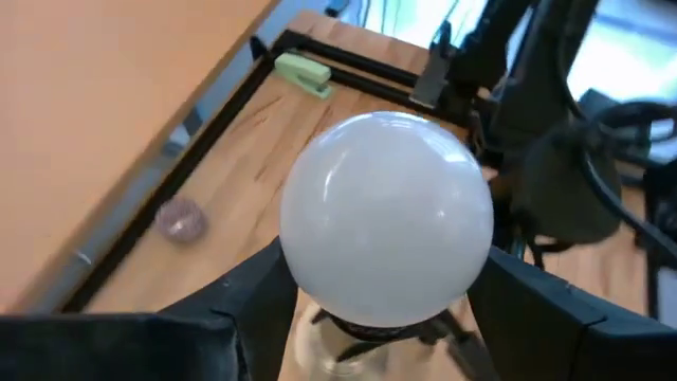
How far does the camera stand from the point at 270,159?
23.29 inches

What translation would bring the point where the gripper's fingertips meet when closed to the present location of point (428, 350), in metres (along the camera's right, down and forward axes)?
(0.108, 0.194, 0.352)

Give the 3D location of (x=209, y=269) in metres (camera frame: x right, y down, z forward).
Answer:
(-0.189, 0.109, 0.490)

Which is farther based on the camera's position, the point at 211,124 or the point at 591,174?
the point at 211,124

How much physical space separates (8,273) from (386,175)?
53.2 centimetres

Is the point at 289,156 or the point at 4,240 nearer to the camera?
the point at 4,240

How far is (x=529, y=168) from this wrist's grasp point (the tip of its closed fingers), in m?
0.166

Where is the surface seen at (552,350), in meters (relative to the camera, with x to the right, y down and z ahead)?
(0.040, 0.030, 0.065)

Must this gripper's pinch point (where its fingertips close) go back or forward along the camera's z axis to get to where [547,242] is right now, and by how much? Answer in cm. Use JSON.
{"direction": "forward", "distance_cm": 11.8}

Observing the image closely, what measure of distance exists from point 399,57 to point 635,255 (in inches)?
21.60

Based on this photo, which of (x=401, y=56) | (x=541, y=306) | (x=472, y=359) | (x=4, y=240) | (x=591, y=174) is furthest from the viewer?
(x=401, y=56)

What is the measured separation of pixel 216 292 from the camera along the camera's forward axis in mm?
68

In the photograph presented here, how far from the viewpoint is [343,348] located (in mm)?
285

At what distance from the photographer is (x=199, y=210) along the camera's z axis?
0.522m

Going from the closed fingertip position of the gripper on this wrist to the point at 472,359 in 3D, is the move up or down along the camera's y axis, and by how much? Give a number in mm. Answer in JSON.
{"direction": "down", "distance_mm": 105}

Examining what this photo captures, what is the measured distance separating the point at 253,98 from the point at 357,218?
0.631 meters

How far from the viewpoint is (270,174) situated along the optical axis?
1.894 feet

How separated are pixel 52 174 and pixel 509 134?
0.571 m

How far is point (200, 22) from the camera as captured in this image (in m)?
0.643

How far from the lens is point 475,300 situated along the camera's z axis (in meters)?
0.095

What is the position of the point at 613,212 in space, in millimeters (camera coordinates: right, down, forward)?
(165, 11, 206)

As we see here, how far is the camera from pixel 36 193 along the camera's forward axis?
1.478ft

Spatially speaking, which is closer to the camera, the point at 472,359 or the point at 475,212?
the point at 475,212

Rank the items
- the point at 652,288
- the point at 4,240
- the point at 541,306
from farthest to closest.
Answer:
the point at 652,288 → the point at 4,240 → the point at 541,306

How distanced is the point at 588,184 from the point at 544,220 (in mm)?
33

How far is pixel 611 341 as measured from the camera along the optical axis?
0.052 m

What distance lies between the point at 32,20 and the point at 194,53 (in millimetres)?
302
